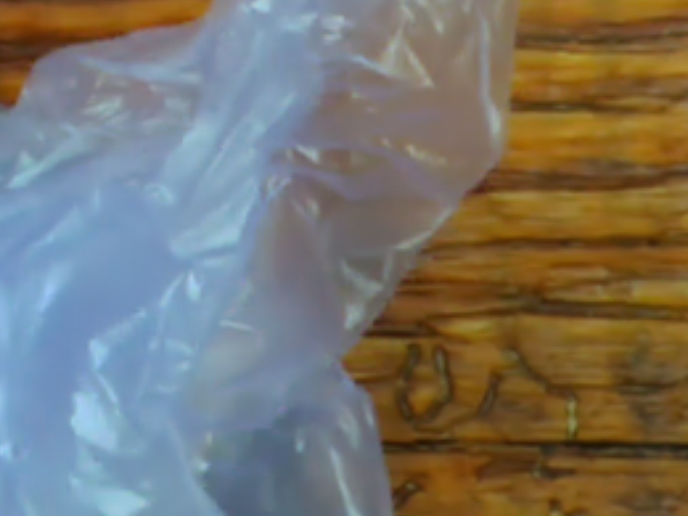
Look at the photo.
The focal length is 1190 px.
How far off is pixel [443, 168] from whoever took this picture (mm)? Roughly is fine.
Close to 255 millimetres.
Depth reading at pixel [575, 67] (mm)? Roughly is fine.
393 millimetres from the camera.
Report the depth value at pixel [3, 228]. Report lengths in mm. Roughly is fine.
Estimated at 269 millimetres.
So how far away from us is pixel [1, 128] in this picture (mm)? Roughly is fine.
338 millimetres or so.
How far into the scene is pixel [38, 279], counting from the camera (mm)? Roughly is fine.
Pixel [38, 279] sits about 256 millimetres away.
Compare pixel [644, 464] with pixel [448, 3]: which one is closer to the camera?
Looks like pixel [448, 3].
